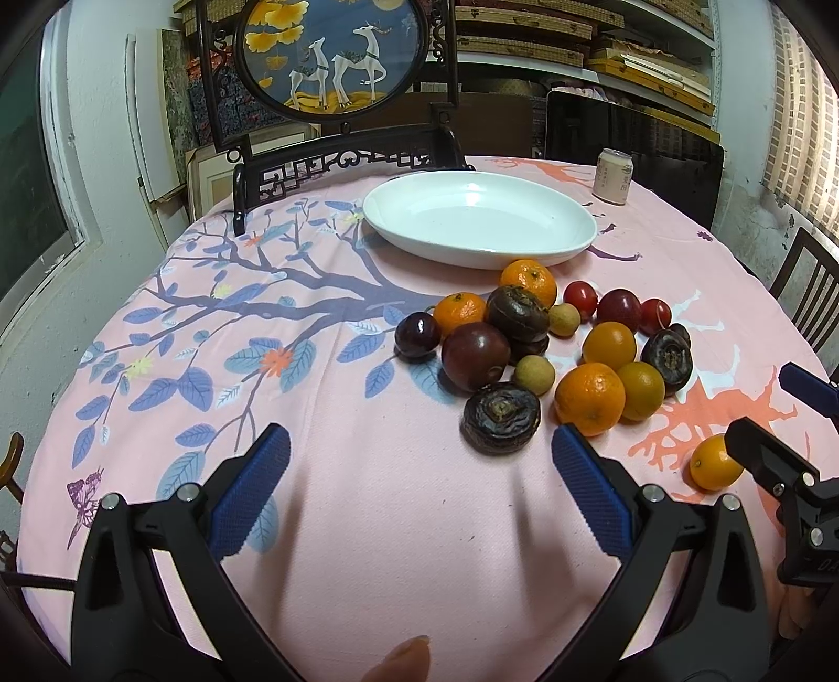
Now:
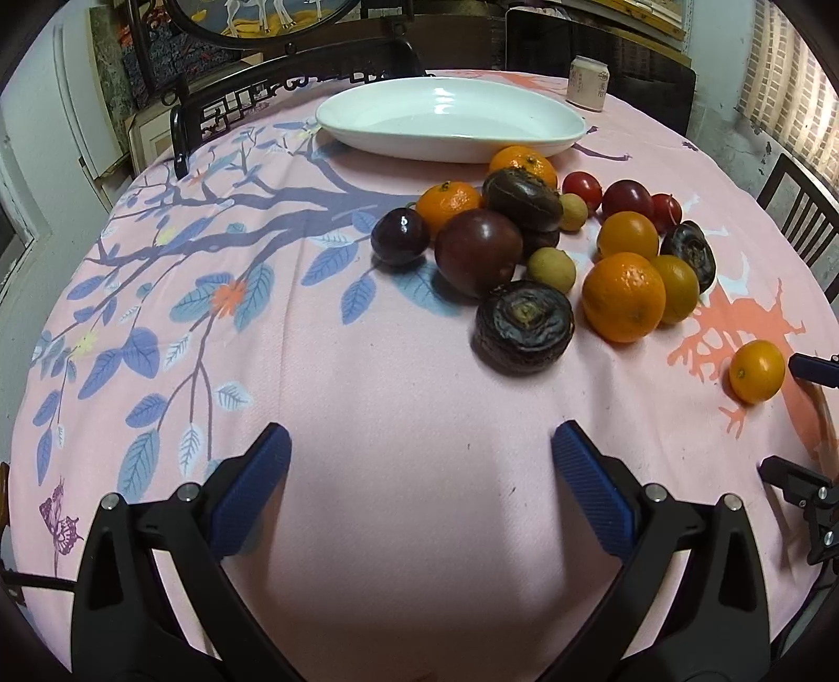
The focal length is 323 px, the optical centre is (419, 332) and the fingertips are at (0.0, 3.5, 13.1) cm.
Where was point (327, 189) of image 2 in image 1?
[366, 279]
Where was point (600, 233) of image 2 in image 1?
[586, 340]
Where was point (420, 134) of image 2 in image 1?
[446, 244]
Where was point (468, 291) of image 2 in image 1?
[463, 386]
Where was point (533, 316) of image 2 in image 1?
[507, 412]
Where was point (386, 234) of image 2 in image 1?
[406, 332]
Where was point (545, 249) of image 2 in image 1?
[529, 357]
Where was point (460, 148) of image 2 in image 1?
[478, 258]
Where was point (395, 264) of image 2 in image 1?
[411, 356]
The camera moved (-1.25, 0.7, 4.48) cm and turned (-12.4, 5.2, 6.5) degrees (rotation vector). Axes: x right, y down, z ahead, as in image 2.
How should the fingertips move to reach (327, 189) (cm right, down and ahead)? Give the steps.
Same point in image 1: (366, 279)
Lens distortion: too large to triangulate
Estimated depth ~ 20.8 cm
Right of the camera ~ -6.6 cm
Down from the camera ~ -10.3 cm
From the fingertips = (right, down, depth) - fingertips = (-6.6, -10.3, 20.8) - (0.0, 3.5, 13.1) = (-6.6, -13.8, 7.7) cm
Would closing now pinch that exact spot? no
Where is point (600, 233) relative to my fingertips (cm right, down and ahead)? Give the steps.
Same point in image 1: (586, 340)
Lens distortion: too large to triangulate
Estimated depth ~ 15.4 cm
Right of the camera ~ 10.1 cm
Down from the camera ~ -5.6 cm
From the fingertips = (right, down, depth) - fingertips = (10.1, -5.6, 15.4) - (0.0, 3.5, 13.1) = (10.1, -9.1, 2.3) cm
Would closing now pinch that exact spot? no
